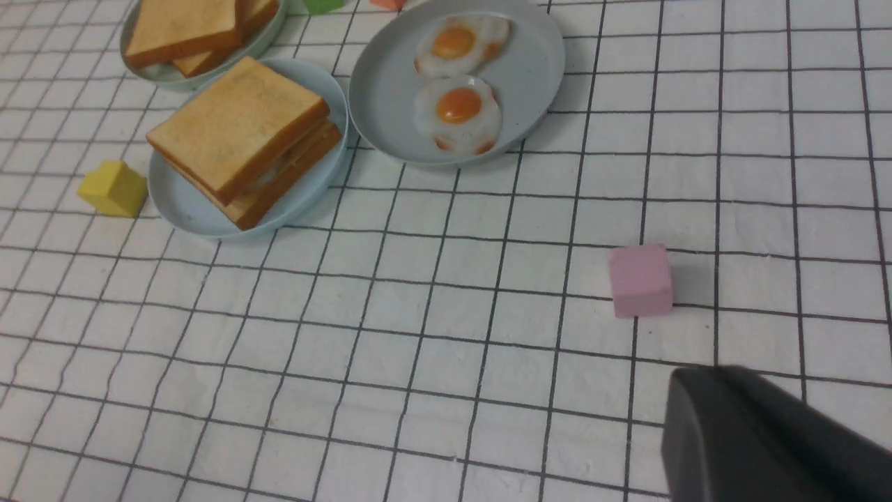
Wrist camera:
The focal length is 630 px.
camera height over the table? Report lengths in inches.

15.5

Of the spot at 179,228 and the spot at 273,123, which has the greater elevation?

spot at 273,123

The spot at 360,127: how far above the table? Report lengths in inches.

0.6

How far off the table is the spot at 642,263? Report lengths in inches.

1.5

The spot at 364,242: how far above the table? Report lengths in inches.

0.0

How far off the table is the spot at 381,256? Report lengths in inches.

0.0

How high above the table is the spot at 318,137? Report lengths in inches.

0.7

